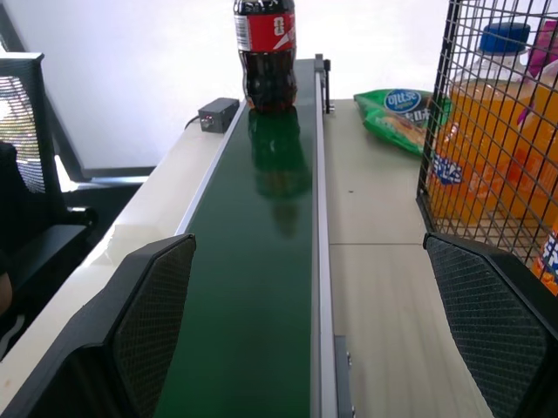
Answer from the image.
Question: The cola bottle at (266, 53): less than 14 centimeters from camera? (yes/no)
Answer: No.

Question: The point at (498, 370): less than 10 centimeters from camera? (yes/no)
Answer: Yes.

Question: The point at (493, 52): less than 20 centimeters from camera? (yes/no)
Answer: No.

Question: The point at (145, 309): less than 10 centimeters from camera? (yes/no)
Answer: Yes.

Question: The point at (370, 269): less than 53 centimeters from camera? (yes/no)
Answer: Yes.

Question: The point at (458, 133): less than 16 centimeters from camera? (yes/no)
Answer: No.

